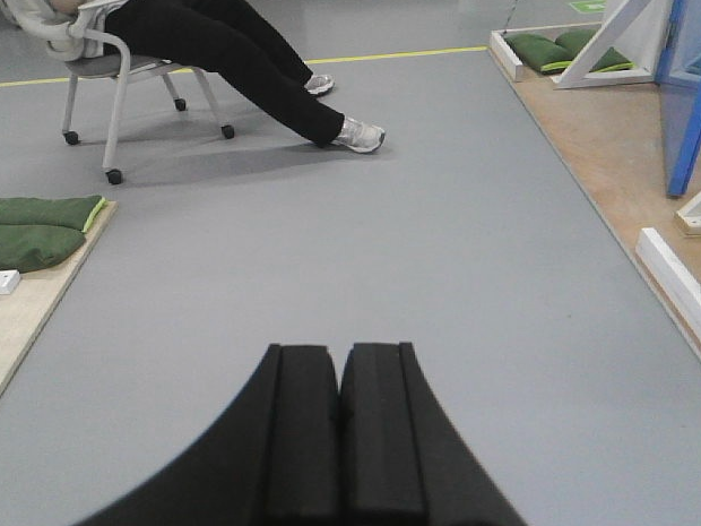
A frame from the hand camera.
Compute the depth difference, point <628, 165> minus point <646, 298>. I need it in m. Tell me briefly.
Something like 0.47 meters.
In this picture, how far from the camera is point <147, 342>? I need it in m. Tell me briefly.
Somewhere near 1.39 meters.
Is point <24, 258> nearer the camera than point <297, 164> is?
yep
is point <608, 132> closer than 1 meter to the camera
nope
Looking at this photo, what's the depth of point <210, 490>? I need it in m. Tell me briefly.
Close to 0.09 meters.
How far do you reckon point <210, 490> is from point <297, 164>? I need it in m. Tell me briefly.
2.04 meters or so.
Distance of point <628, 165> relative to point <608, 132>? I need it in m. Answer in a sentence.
It's about 0.25 meters.
